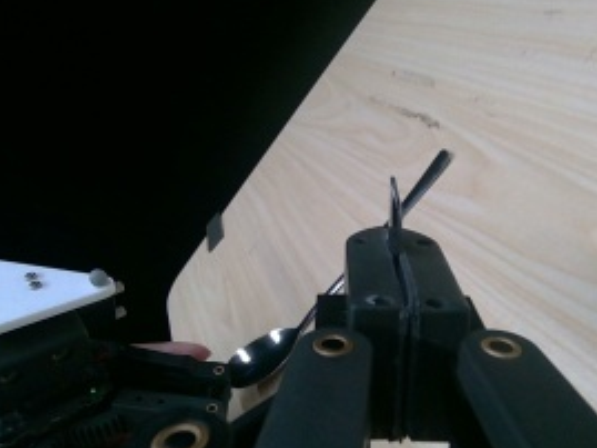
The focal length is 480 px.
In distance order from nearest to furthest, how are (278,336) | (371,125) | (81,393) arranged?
1. (81,393)
2. (278,336)
3. (371,125)

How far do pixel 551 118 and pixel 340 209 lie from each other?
142 mm

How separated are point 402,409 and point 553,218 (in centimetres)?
14.1

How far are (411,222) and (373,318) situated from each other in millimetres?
184

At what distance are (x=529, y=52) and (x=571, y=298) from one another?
144 mm

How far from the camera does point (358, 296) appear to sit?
0.275 feet

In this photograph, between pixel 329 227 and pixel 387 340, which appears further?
pixel 329 227

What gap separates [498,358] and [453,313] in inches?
0.45

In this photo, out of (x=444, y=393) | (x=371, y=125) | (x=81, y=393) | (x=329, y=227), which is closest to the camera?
(x=444, y=393)

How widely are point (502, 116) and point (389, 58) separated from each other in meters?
0.148

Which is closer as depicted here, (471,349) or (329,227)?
(471,349)

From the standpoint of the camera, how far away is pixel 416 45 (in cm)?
34.4

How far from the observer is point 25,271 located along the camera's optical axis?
20.5cm

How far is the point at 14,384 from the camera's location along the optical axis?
197mm

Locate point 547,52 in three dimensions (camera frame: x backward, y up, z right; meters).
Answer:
(-0.236, 0.088, 0.127)

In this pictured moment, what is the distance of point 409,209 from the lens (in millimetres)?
260

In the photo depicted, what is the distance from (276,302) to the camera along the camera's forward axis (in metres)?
0.324

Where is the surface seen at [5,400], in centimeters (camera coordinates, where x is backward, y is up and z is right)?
(-20.0, -7.0, -11.6)

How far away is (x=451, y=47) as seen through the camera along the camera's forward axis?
30.5 centimetres

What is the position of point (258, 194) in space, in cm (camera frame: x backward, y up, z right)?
(-43.5, 2.7, -3.4)

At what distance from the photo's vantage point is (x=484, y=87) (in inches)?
10.27

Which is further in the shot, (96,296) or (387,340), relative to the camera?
(96,296)

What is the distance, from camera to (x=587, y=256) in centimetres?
17.0
